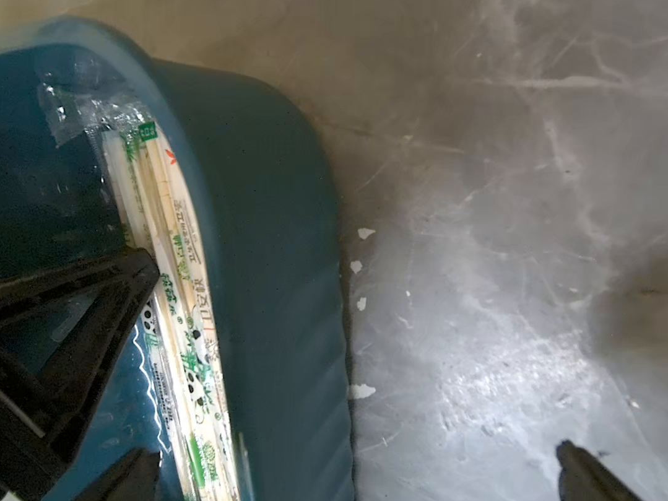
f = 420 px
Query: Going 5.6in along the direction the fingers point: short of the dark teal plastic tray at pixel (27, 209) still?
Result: no
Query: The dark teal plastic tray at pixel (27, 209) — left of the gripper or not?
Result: yes
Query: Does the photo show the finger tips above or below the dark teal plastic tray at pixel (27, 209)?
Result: below
